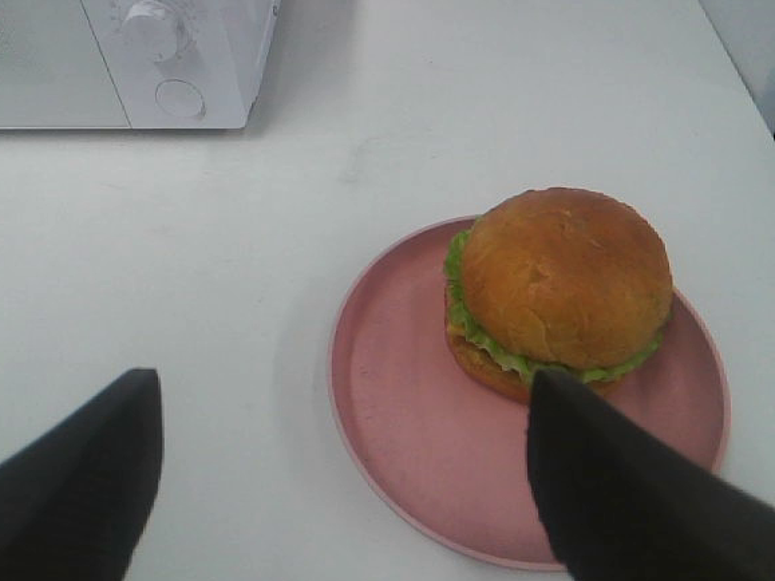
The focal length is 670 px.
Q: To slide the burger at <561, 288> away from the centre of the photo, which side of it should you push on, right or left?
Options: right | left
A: left
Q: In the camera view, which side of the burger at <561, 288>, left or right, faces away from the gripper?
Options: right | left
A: right
